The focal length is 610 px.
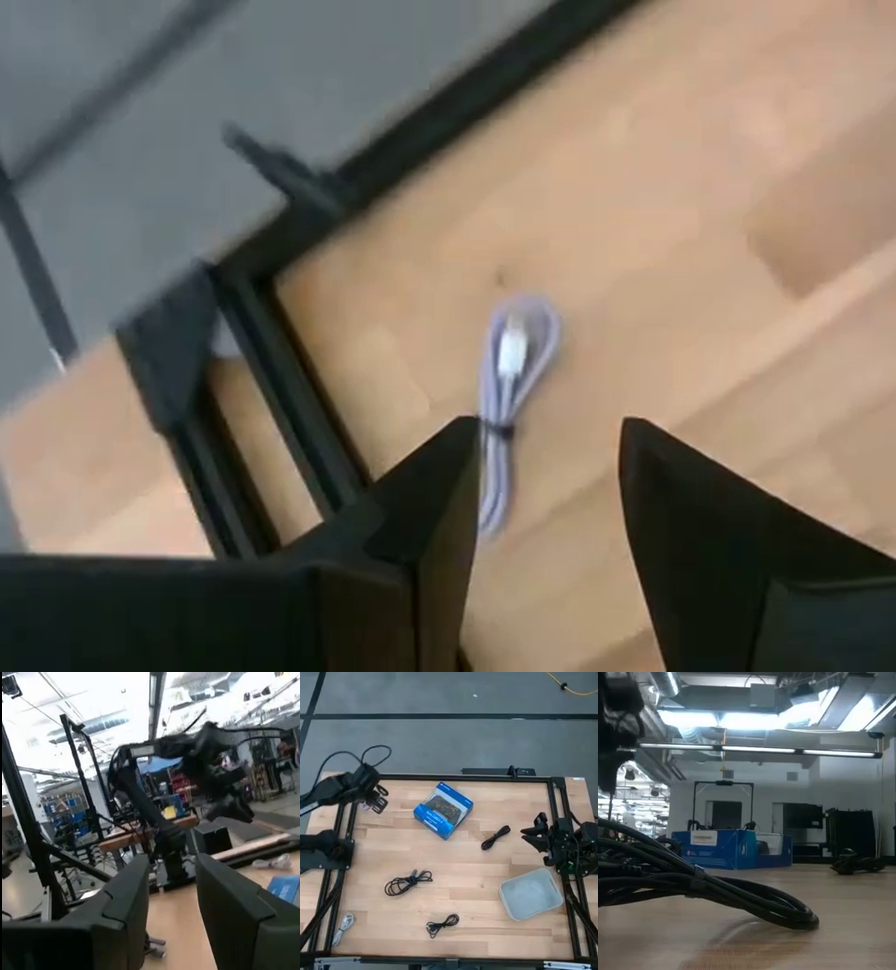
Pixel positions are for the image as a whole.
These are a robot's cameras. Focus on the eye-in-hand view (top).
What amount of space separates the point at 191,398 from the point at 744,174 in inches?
10.31

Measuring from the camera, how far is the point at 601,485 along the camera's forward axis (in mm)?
238

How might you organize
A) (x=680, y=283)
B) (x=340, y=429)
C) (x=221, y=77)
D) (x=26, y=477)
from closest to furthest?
(x=680, y=283)
(x=340, y=429)
(x=26, y=477)
(x=221, y=77)

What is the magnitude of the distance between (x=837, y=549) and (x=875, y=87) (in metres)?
0.24

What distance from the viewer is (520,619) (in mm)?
242

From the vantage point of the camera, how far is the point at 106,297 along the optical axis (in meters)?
1.29

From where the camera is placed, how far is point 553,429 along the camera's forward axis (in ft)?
0.81

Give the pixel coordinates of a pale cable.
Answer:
(518, 382)

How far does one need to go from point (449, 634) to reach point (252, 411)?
0.23m

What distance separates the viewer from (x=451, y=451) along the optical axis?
0.293 feet

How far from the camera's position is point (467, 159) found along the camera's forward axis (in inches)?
10.95

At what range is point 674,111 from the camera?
24.9cm

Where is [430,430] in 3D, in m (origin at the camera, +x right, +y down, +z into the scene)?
(-0.007, 0.041, 0.266)

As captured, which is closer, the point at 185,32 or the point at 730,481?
the point at 730,481

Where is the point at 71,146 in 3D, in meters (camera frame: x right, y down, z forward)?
(-0.829, -0.419, 1.398)

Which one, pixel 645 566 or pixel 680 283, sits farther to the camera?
pixel 680 283

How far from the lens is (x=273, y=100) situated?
3.871 ft

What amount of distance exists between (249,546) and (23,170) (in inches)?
59.98
